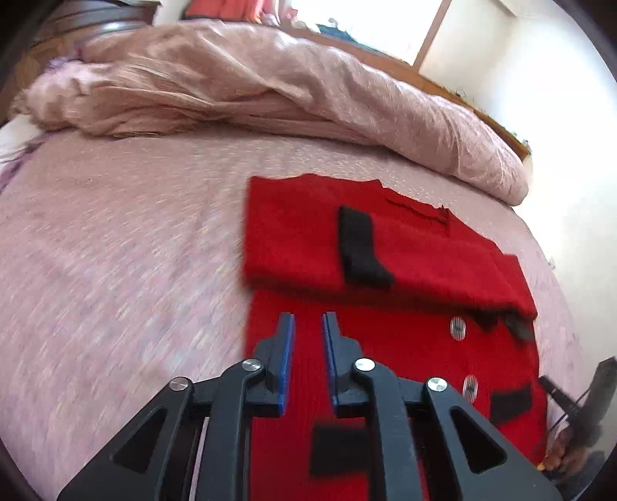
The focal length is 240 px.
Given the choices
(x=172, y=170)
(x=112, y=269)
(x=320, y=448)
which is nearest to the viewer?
(x=320, y=448)

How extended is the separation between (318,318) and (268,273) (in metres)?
0.053

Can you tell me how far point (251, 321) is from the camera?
0.539ft

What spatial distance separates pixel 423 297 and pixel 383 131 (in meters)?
0.334

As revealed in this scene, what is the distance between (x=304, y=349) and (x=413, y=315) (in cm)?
11.7

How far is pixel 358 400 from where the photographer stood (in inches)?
2.64

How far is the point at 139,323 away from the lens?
14.2 cm

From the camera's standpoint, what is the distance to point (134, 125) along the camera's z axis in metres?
0.279

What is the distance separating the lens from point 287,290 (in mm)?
189

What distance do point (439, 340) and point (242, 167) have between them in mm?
320

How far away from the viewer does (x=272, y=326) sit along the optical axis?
16.7 cm

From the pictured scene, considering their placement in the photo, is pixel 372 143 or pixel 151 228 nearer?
pixel 151 228

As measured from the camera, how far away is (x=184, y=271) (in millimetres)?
185

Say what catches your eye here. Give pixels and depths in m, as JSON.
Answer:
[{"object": "bedsheet", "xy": [115, 251], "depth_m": 0.173}, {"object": "red cardigan", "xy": [347, 239], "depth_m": 0.221}, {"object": "rumpled pink duvet", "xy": [269, 84], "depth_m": 0.296}]

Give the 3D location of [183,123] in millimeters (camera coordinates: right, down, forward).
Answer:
(-221, -239, 325)

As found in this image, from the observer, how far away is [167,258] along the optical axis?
0.188m

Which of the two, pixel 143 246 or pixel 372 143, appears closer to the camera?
pixel 143 246

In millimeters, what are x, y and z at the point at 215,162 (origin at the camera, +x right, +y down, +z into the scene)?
(-130, -135, 293)
